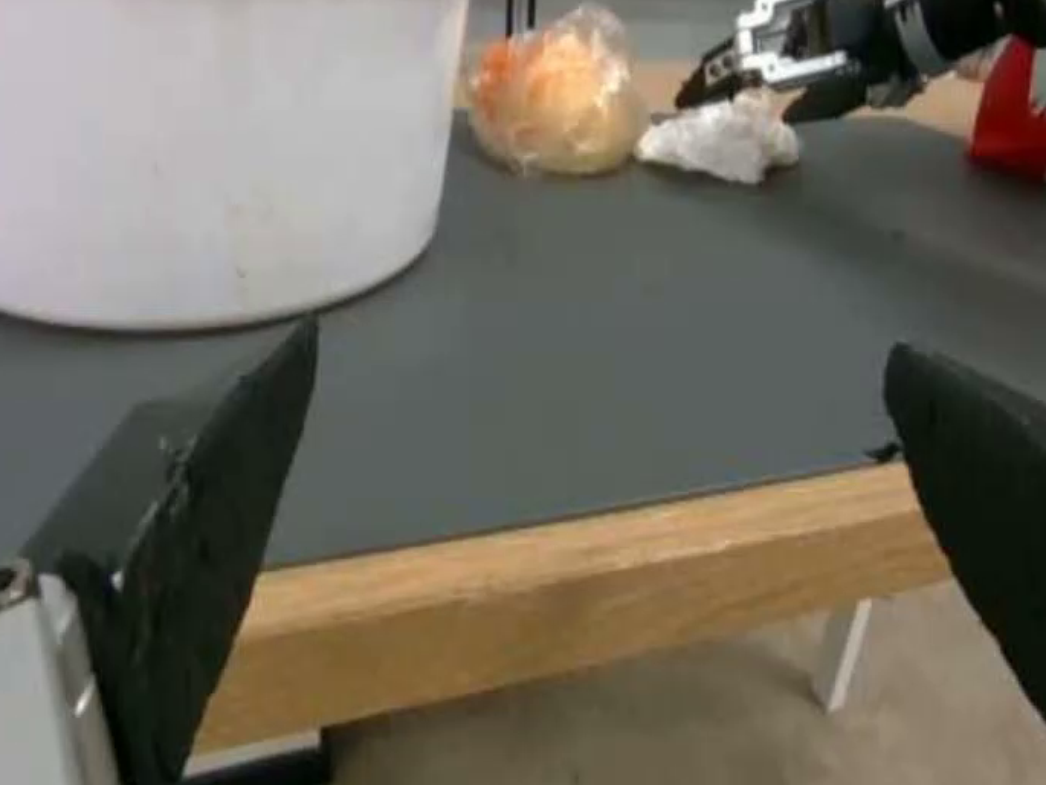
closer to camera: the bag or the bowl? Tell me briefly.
Checking the bag against the bowl, the one with less depth is the bowl.

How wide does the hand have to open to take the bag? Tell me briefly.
To fit around the bag, the fingers should spread 93 millimeters.

